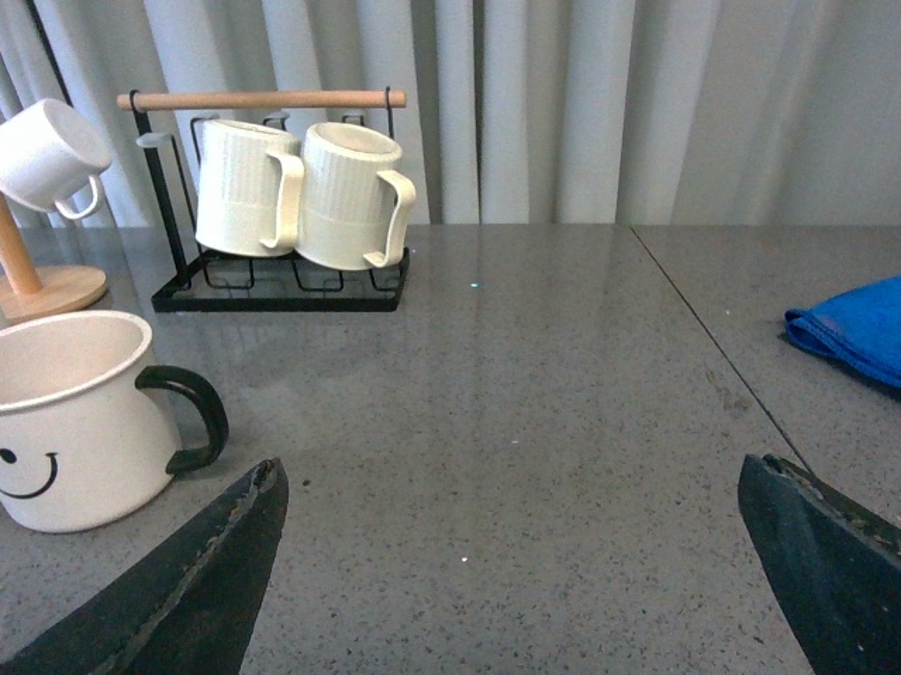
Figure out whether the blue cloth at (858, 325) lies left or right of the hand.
For the blue cloth at (858, 325), it's right.
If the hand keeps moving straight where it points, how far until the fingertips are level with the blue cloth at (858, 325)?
The blue cloth at (858, 325) is 27.9 centimeters ahead.
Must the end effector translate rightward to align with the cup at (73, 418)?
nope
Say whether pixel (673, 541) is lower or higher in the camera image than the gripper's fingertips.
Pixel (673, 541) is lower in the camera image.
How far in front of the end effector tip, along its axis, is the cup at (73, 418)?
The cup at (73, 418) is 12.8 centimeters ahead.
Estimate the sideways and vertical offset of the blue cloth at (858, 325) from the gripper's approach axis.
Go 28.5 centimeters to the right and 11.9 centimeters down.
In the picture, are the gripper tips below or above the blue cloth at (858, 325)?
The gripper tips appear below the blue cloth at (858, 325) in the picture.
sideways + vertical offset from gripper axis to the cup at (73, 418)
In the tool frame, pointing the fingers straight at the cup at (73, 418) calls for a shift of 18.2 centimeters to the left and 8.8 centimeters down.
